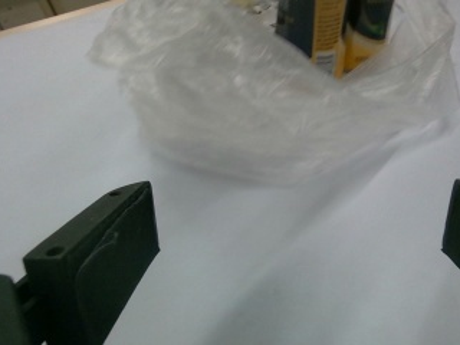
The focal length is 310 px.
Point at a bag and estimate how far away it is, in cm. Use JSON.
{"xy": [237, 131], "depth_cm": 22.5}
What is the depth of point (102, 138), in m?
0.23
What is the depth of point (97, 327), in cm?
6.4
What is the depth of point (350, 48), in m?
0.27
